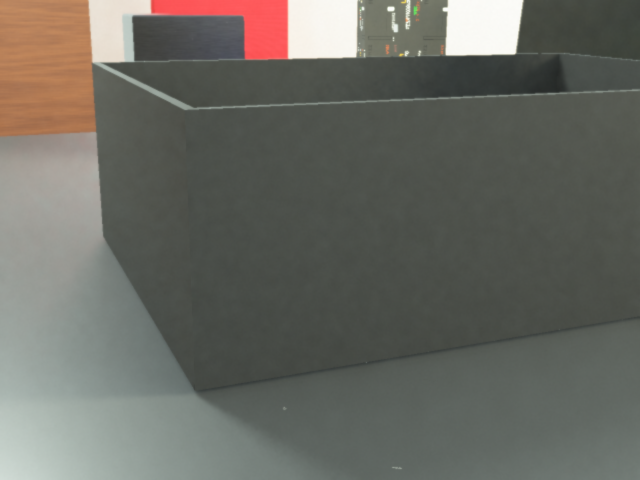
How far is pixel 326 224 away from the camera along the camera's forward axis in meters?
0.363

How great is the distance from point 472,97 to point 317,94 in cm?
25.7

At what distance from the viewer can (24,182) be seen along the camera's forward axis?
30.17 inches

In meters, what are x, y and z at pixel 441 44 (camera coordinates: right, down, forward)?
(0.117, -0.188, 0.806)

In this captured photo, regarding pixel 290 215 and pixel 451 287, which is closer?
pixel 290 215

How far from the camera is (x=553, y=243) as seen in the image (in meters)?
0.414

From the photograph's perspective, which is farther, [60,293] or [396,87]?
[396,87]

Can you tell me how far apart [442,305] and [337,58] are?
0.279 metres

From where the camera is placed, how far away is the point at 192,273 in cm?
34.6

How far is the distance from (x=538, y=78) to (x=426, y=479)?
47.0 cm

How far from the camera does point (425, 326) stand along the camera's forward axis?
39.7 cm

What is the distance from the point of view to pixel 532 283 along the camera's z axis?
0.415 metres

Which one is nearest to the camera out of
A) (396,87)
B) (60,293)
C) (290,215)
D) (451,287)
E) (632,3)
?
(290,215)

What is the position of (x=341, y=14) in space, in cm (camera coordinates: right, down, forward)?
(8.9, -93.1, 346.7)

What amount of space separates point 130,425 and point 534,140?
0.221 meters

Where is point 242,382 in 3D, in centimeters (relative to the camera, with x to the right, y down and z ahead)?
(-3.4, 6.2, 36.8)

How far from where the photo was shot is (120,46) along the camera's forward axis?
3526 mm

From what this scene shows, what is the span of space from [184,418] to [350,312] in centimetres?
8.9

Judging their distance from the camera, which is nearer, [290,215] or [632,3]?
[290,215]

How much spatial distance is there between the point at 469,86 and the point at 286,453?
16.80 inches

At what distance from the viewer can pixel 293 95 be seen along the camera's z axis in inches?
24.12

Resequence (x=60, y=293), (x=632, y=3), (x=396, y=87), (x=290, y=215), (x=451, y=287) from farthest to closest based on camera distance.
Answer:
(x=632, y=3) > (x=396, y=87) > (x=60, y=293) > (x=451, y=287) > (x=290, y=215)

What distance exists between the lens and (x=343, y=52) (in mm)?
3509
